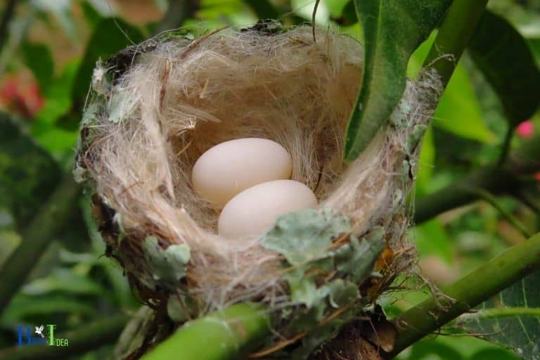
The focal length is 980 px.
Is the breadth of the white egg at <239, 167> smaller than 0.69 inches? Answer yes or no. Yes.
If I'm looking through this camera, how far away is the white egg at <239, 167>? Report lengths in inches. 6 inches.
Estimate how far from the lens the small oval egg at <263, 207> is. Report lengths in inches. 5 inches.
